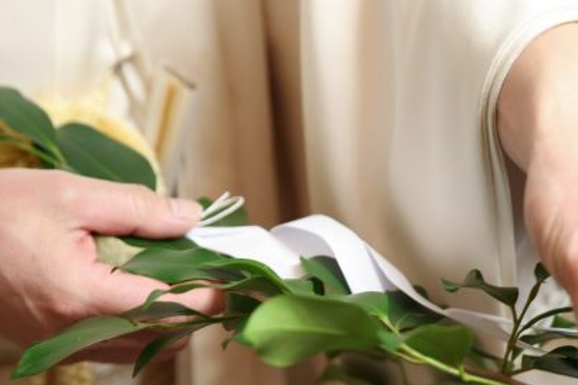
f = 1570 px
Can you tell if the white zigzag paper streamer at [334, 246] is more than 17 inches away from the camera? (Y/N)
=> Y
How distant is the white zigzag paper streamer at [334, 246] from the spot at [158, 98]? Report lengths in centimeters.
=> Close to 24.8 centimeters.
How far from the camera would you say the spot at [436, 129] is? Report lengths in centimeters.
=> Approximately 81.9 centimeters.
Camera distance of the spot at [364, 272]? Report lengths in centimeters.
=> Approximately 75.6 centimeters.
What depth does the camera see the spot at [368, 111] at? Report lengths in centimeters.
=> Somewhere near 88.2 centimeters.
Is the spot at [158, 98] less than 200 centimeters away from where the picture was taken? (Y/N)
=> Y
